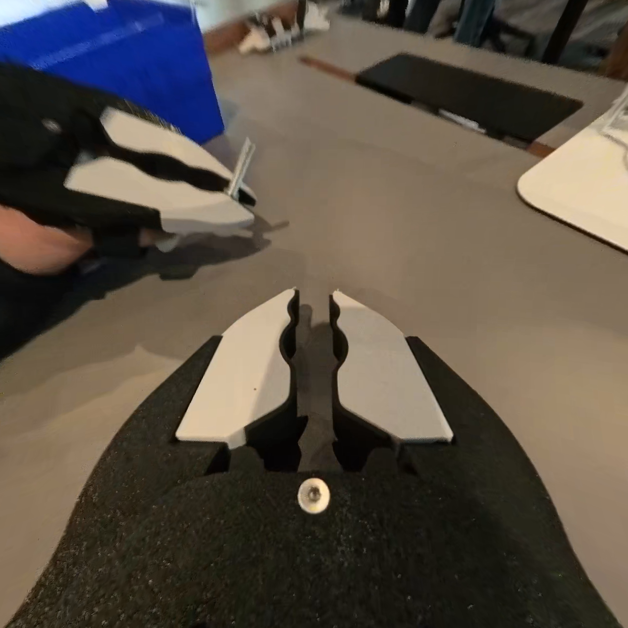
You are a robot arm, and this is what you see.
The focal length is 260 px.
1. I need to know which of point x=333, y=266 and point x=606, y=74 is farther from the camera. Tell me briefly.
Comparing point x=333, y=266 with point x=606, y=74, the object at greater depth is point x=606, y=74.
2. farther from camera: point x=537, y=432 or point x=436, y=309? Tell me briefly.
Of point x=537, y=432 and point x=436, y=309, the one with the larger depth is point x=436, y=309.
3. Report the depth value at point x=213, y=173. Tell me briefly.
The depth of point x=213, y=173 is 0.165 m.
